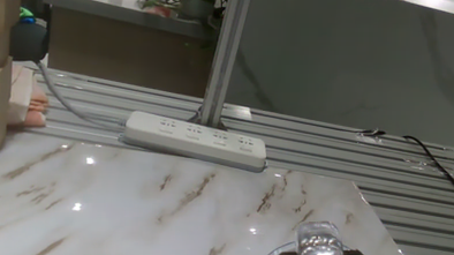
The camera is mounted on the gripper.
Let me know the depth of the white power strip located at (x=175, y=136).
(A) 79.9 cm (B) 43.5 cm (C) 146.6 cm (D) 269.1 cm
(A) 79.9 cm
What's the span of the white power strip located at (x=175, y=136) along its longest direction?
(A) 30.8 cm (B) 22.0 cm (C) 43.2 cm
(B) 22.0 cm
